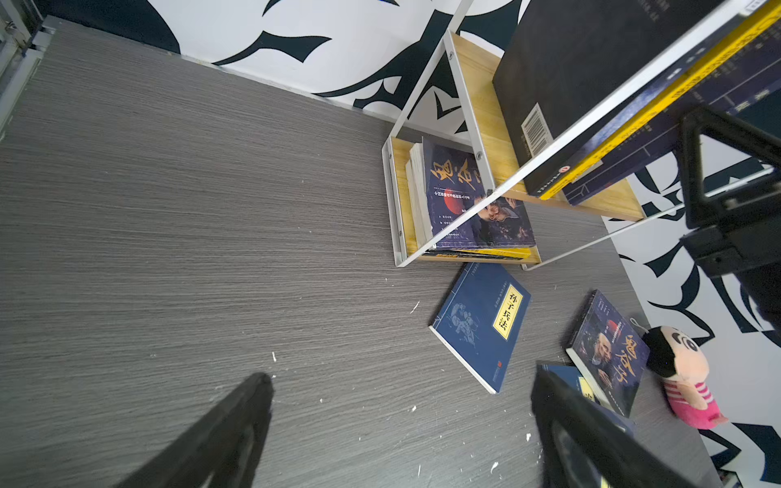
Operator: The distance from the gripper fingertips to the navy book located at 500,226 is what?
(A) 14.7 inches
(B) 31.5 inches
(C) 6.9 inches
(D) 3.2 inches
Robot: (A)
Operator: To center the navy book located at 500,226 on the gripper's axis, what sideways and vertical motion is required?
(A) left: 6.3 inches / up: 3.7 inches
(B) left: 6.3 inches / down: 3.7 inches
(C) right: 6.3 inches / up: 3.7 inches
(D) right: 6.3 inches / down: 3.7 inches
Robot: (D)
